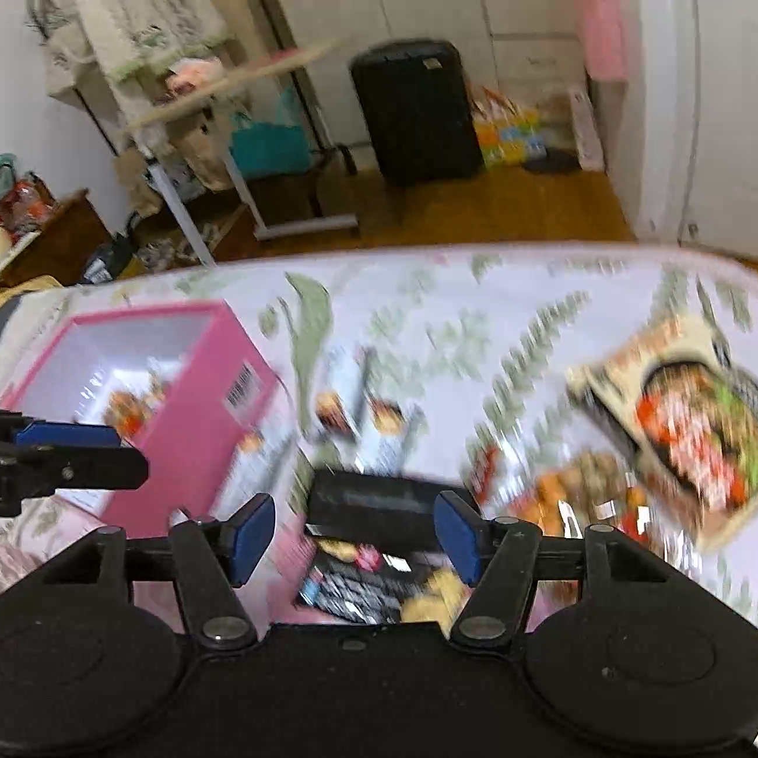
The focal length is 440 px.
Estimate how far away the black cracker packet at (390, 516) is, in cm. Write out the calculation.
Real size: about 5.1 cm
Endpoints: (386, 552), (396, 477)
Size in pixels = sqrt((396 - 386)^2 + (552 - 477)^2) = 76 px
Depth = focal length * real size / size in pixels = 440 * 5.1 / 76 = 29.5 cm
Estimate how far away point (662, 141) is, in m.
0.739
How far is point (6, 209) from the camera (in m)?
1.085
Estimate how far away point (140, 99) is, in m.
1.093
